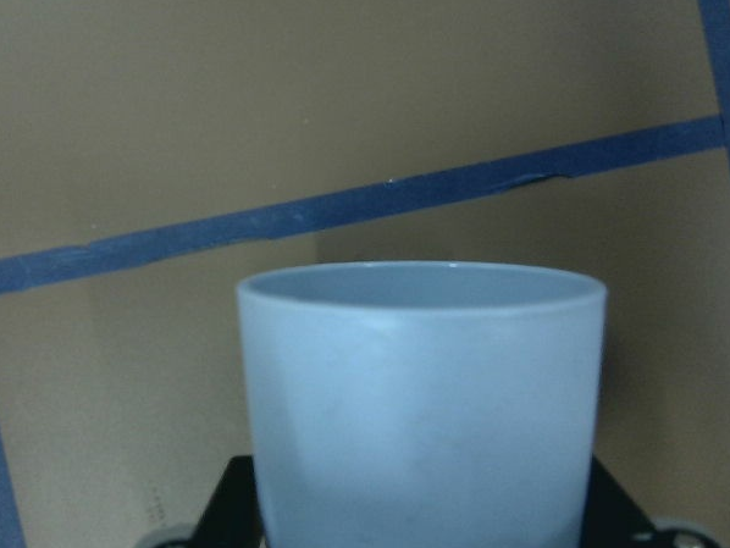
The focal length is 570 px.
nearer the camera? pixel (687, 42) or pixel (316, 538)
pixel (316, 538)
Distance between pixel (687, 42) and pixel (254, 44) please
roughly 5.0 inches
I want to know how far pixel (678, 415) is from the camera.
roughly 6.8 inches
If I'm looking through this camera, how far away is pixel (81, 103)?
roughly 6.3 inches
In this picture, how far from the camera is pixel (303, 191)?
roughly 6.5 inches
how far apart pixel (316, 538) and pixel (81, 103)
roughly 5.2 inches
From this vantage point, how far off is pixel (237, 188)?
roughly 6.4 inches
Find the distance between pixel (254, 44) and the camera.
roughly 6.4 inches
